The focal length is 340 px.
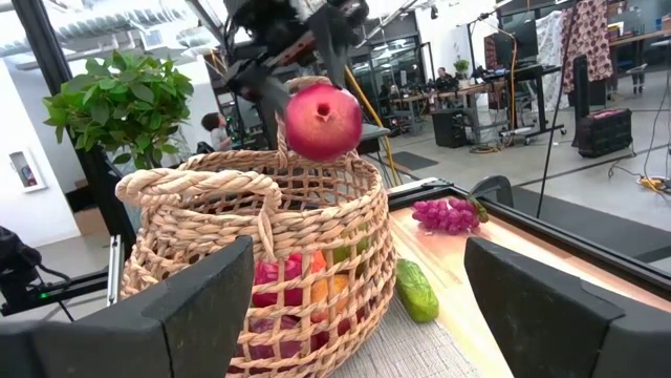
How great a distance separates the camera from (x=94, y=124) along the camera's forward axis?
544 mm

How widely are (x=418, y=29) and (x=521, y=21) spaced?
1418 millimetres

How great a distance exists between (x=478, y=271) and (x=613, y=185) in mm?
3392

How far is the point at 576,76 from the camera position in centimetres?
357.4

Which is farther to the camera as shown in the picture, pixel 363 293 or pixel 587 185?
pixel 587 185

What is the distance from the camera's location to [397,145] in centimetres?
575.9

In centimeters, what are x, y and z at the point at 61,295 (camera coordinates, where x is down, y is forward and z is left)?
(22.8, 73.1, 59.7)

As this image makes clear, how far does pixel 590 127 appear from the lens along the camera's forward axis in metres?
3.334

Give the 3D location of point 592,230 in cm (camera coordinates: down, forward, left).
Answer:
(24.7, 209.3, -161.2)

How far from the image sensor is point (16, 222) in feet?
13.746

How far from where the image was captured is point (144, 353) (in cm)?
5.4

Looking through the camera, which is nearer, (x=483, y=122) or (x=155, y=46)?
(x=155, y=46)

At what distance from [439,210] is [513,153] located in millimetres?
4215

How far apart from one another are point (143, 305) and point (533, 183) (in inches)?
142.21

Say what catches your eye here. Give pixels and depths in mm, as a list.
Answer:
- cucumber (417, 291): 400 mm

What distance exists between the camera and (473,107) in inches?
193.35

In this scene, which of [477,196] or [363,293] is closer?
[363,293]

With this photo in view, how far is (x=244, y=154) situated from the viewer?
470 millimetres
